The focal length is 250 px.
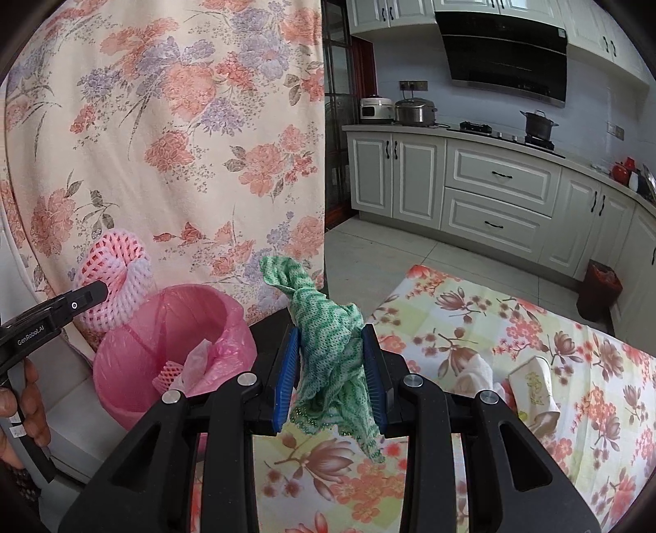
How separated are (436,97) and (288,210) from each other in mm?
1842

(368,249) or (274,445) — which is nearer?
(274,445)

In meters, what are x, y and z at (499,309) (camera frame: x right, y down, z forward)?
(0.277, 0.063, 0.343)

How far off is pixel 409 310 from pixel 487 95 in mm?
1932

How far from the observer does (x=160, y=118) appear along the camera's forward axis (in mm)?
279

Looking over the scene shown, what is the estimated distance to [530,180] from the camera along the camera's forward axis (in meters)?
1.032

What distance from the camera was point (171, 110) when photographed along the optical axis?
0.924ft

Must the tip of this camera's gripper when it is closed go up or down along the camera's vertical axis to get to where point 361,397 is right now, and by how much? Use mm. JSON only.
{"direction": "down", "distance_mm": 21}

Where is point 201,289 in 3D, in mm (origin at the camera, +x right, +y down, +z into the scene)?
(-196, 29, 351)

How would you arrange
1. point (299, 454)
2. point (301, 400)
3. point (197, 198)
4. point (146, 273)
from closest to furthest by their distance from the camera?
point (301, 400) < point (146, 273) < point (299, 454) < point (197, 198)

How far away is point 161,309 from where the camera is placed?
354 mm

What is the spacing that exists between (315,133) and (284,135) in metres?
0.090

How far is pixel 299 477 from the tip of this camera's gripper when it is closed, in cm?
18.8

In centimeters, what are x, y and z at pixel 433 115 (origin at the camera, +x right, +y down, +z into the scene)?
(75.7, -113.2, 146.8)

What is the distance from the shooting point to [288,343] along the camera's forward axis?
101mm

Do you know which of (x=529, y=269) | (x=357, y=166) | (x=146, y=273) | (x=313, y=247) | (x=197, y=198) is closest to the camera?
(x=146, y=273)

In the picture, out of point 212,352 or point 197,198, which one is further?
point 197,198

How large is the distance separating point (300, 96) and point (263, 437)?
2.073 ft

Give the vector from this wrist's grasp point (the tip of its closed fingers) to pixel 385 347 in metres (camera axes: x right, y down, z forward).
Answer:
(0.073, 0.067, 0.194)

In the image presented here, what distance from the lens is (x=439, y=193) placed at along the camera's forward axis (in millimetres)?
1489

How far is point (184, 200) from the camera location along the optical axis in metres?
0.369

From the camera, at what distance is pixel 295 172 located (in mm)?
549

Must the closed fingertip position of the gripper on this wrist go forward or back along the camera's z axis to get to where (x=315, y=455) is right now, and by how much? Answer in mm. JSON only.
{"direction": "forward", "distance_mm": 84}

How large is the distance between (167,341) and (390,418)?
17.62 inches

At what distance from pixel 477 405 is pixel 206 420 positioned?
8.4 centimetres

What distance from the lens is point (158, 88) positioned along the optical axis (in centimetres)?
24.9

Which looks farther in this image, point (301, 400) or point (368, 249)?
point (368, 249)
